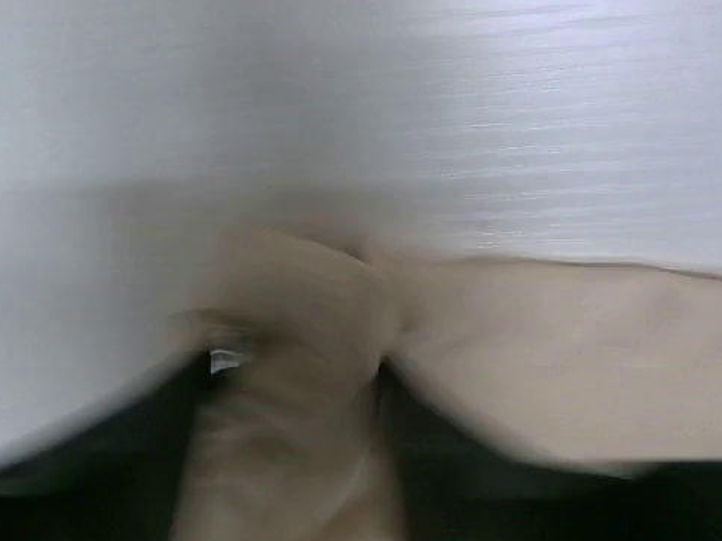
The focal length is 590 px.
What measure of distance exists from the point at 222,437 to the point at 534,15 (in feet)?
0.350

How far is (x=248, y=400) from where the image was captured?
0.428 ft

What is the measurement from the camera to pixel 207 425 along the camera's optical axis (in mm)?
123

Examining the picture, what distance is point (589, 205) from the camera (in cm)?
12.5

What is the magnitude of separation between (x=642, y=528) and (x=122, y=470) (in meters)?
0.063

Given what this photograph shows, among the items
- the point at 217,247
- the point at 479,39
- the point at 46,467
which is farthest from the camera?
the point at 217,247

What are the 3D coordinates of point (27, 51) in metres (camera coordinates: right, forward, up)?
(-0.065, 0.110, 0.043)

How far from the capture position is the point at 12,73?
0.368 feet

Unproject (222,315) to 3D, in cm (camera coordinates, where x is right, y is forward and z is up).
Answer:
(-3.2, 13.1, -1.0)

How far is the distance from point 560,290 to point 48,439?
14.6 cm

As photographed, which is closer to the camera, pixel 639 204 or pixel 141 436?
pixel 141 436

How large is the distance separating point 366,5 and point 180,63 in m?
0.037

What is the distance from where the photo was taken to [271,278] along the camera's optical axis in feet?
0.415

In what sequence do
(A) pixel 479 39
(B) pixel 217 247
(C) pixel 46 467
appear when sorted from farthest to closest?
(B) pixel 217 247 > (A) pixel 479 39 > (C) pixel 46 467

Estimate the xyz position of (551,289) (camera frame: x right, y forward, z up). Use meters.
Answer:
(0.041, 0.129, -0.004)

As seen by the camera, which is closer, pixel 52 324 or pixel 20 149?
pixel 20 149

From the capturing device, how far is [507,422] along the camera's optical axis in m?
0.145

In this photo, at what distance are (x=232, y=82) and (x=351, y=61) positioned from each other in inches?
0.92

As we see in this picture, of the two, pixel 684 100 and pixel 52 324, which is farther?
pixel 52 324

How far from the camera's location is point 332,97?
11.4cm

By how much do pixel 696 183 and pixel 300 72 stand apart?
3.22 inches

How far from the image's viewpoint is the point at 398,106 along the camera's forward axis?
114 millimetres

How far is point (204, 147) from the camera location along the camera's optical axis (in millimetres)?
120
